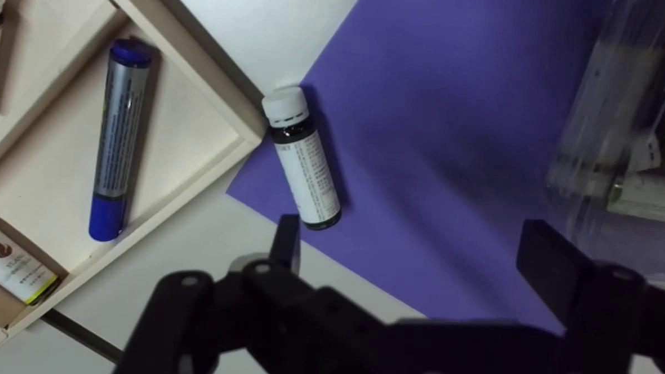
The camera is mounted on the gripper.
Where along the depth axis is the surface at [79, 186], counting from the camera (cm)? 26.6 centimetres
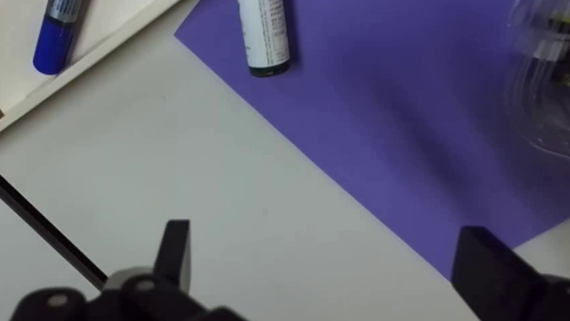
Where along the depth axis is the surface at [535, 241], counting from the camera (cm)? 34.5 centimetres
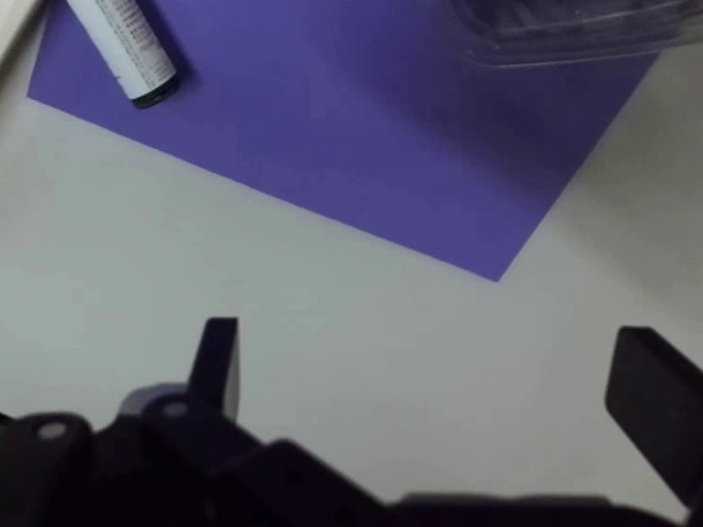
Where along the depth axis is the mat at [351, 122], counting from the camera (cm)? 33.4 centimetres
